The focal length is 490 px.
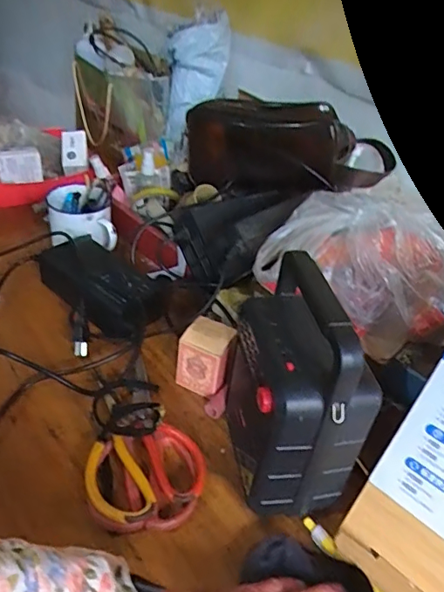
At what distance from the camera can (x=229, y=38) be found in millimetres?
839

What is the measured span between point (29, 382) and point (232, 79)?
24.54 inches

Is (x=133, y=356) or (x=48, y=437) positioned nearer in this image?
(x=48, y=437)

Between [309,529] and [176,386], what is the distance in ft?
0.681

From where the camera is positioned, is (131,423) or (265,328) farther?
(131,423)

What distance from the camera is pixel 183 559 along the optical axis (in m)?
0.426

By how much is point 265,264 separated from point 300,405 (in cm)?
19.5

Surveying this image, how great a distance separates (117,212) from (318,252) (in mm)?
355

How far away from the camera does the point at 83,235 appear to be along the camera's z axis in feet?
2.309

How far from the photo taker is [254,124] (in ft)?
2.317

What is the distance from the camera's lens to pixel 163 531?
431 millimetres

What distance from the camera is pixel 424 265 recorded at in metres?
0.534

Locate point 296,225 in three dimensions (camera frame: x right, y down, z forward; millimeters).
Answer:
(81, -77, 537)

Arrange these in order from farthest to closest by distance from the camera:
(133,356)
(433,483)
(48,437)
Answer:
1. (133,356)
2. (48,437)
3. (433,483)

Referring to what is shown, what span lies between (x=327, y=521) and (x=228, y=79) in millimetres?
720

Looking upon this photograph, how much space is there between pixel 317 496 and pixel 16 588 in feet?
0.903

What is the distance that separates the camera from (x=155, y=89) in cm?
86.2

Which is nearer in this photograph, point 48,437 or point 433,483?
point 433,483

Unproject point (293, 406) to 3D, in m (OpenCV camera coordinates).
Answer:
(0.053, 0.081, 0.364)

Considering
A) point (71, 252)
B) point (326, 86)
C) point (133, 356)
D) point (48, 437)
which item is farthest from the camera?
point (326, 86)

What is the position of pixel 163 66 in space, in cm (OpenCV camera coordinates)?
(-11.1, -43.5, 92.6)

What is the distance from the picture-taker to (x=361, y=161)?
2.449 ft

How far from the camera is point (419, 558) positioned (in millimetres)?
407
